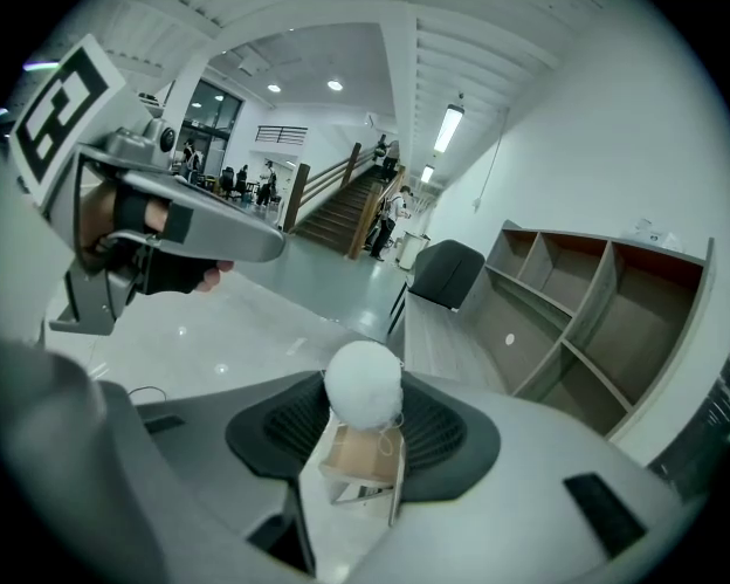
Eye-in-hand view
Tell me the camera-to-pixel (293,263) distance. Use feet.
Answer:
I'd say 6.5 ft.
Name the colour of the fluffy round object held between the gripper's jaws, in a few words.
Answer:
White
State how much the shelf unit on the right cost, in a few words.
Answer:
Can't tell from the photo
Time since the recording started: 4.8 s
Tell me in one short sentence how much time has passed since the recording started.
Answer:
4.8 seconds have passed since the recording started.
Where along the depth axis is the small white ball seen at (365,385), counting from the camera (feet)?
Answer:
Somewhere near 0.3 ft.
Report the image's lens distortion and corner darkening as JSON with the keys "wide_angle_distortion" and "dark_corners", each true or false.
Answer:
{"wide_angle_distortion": true, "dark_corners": true}
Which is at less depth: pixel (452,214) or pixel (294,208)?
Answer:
Pixel (452,214), I think.
